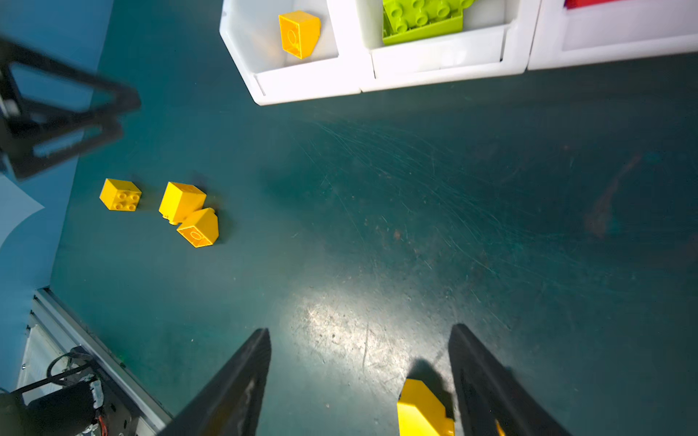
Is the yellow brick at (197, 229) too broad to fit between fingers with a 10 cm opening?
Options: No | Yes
No
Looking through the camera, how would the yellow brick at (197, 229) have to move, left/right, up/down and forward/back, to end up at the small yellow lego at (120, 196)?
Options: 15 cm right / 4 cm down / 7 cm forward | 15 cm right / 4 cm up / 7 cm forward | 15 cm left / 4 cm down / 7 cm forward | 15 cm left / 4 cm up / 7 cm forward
15 cm left / 4 cm up / 7 cm forward
